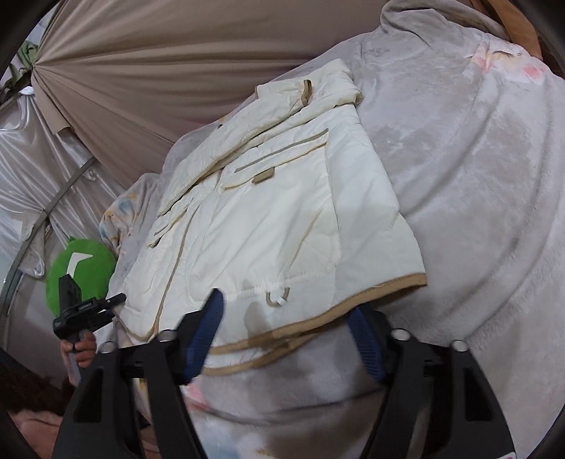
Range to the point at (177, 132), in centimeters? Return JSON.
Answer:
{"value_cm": 72.4}
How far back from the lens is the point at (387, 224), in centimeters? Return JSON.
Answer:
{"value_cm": 11.5}
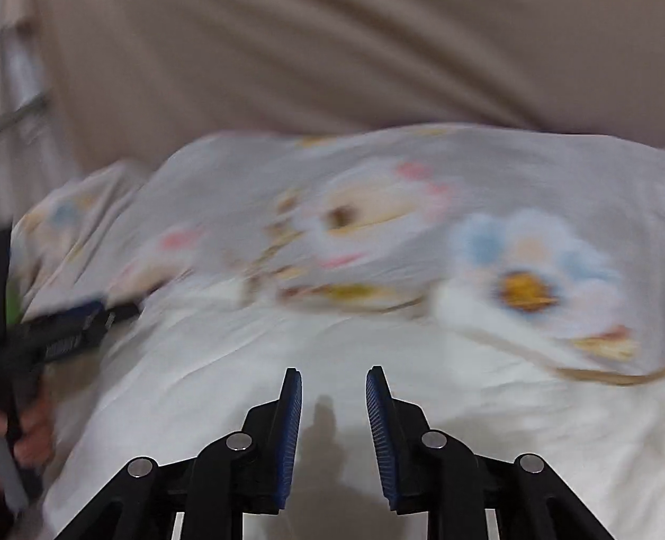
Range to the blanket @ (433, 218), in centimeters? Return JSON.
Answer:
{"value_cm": 31.5}
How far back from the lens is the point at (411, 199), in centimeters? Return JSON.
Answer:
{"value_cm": 34.0}
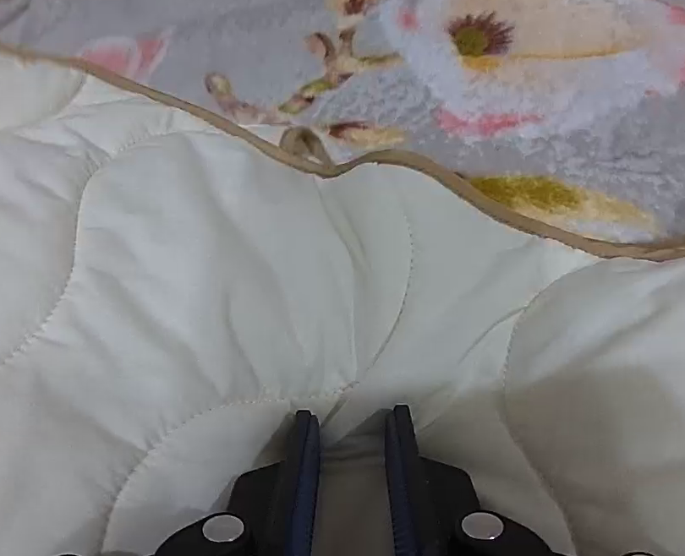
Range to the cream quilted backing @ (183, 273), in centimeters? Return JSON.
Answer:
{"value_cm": 11.9}
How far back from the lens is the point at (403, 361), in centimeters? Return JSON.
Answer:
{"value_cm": 11.7}
